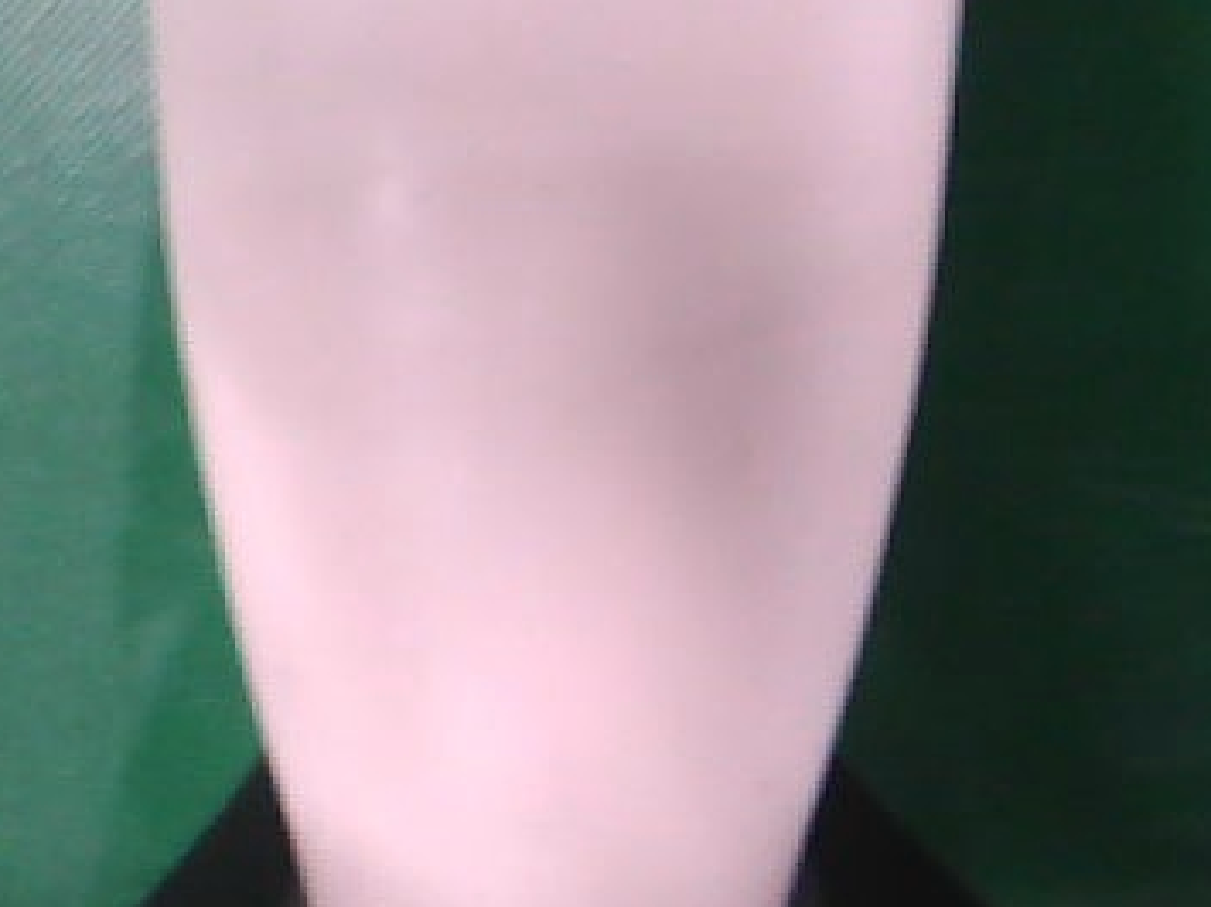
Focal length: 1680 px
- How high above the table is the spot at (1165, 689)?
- about 0 mm
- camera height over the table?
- about 191 mm
